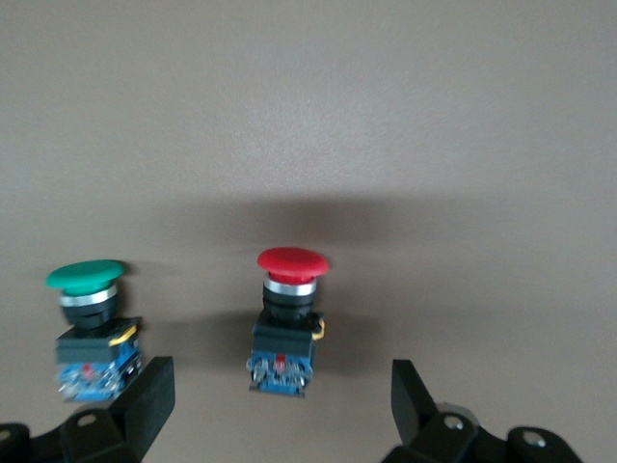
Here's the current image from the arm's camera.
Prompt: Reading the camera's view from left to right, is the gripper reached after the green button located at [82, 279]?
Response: yes

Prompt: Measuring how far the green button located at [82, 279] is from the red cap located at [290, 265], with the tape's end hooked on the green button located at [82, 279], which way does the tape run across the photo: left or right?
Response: right

